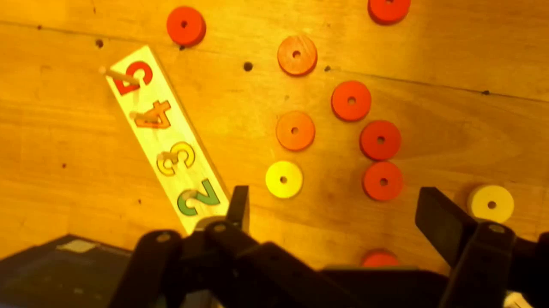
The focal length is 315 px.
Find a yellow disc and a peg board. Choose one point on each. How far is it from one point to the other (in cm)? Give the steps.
Yellow disc: pixel (284, 188), depth: about 30.2 cm
Peg board: pixel (167, 132), depth: about 31.0 cm
Offset across the image: about 12.8 cm
Depth offset = 31.0 - 30.2 = 0.8 cm
Straight-line distance = sqrt(offset across the image^2 + depth offset^2) = sqrt(12.8^2 + 0.8^2) = 12.8 cm
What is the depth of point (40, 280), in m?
0.250
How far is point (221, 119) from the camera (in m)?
0.315
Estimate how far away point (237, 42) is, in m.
0.308
